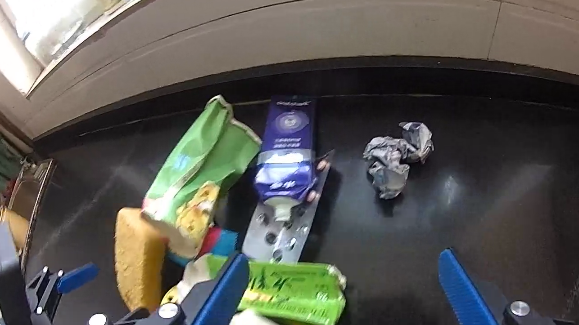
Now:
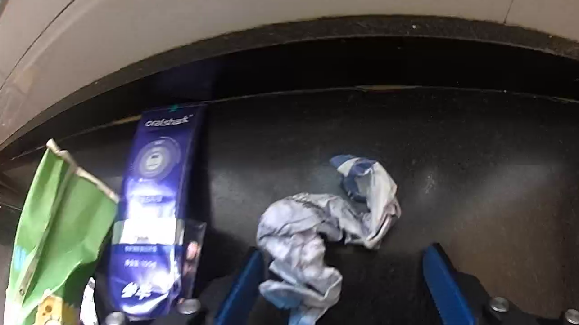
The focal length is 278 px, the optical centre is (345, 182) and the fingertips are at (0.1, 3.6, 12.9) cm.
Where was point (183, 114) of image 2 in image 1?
[303, 100]
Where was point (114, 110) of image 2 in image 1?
[240, 96]
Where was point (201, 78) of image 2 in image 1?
[314, 82]
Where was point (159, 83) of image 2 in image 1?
[287, 80]
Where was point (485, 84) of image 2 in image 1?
[478, 93]
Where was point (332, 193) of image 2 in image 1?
[400, 138]
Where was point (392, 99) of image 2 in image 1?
[427, 102]
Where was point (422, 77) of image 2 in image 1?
[442, 90]
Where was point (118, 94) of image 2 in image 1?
[246, 84]
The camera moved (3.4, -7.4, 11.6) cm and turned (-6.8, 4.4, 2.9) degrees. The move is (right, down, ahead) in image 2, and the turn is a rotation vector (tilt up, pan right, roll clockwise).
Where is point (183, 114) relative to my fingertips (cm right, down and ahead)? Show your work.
In image 1: (303, 100)
Lens distortion: too large to triangulate
Depth by eye ~ 15.5 cm
Right of the camera ~ -10.5 cm
Down from the camera ~ -4.4 cm
Offset = (right, down, depth) - fingertips = (-10.5, -4.4, 15.5) - (0.1, 3.6, 12.9) = (-10.6, -8.0, 2.6) cm
Would the fingertips close on that exact spot? no
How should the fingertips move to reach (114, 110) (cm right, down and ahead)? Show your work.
In image 1: (240, 96)
Lens distortion: too large to triangulate
Depth by eye ~ 16.5 cm
Right of the camera ~ -19.1 cm
Down from the camera ~ -5.9 cm
Offset = (right, down, depth) - fingertips = (-19.1, -5.9, 16.5) - (0.1, 3.6, 12.9) = (-19.2, -9.5, 3.6) cm
Would the fingertips close on that exact spot? no
